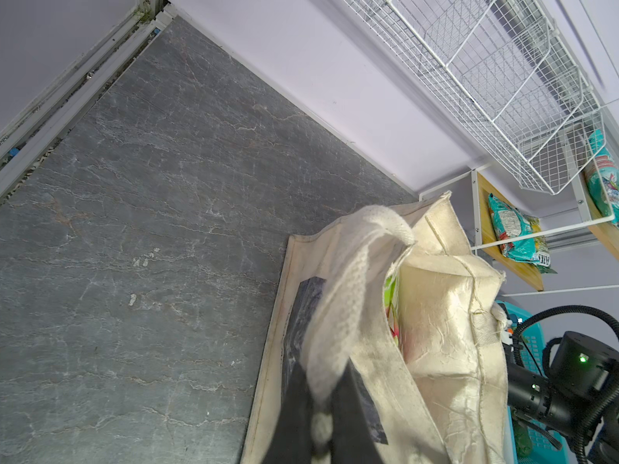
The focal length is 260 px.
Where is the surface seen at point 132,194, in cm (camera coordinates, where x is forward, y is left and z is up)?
(38.7, 25.9, 5.2)

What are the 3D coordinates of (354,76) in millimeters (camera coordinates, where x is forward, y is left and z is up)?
(552, -98, 311)

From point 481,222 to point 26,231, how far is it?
0.77 metres

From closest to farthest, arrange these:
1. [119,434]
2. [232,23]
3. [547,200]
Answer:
[119,434] → [232,23] → [547,200]

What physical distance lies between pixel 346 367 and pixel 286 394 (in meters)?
0.02

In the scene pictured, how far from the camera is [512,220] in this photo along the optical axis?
584mm

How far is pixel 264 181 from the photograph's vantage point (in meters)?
0.51

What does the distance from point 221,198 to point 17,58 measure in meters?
0.29

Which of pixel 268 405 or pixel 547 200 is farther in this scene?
pixel 547 200

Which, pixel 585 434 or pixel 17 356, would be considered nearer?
pixel 17 356

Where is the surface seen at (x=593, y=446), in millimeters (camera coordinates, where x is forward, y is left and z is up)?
(311, -345, -244)

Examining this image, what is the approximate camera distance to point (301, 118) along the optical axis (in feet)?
1.98

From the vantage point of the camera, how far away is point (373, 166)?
0.70 m

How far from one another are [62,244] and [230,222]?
8.41 inches

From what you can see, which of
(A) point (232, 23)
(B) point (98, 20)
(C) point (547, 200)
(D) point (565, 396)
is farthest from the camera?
(C) point (547, 200)

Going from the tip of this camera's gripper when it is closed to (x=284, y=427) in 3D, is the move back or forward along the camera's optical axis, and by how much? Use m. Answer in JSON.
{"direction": "back", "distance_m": 0.028}

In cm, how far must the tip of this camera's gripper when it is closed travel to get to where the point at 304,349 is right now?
2.1

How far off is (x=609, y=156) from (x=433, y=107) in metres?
0.32

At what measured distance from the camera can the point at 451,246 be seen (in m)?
0.32

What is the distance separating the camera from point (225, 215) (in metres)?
0.45

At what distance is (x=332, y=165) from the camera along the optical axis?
0.62m

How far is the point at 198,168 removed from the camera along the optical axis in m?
0.45

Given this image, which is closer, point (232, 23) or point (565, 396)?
point (565, 396)

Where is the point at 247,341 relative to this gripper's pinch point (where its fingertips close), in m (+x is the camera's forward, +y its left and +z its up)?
(0.320, 0.099, -0.111)

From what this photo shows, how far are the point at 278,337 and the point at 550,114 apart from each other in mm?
669

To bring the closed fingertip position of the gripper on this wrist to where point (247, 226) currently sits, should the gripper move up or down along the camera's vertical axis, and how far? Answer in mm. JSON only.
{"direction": "up", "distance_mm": 59}

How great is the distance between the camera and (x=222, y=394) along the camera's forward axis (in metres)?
0.38
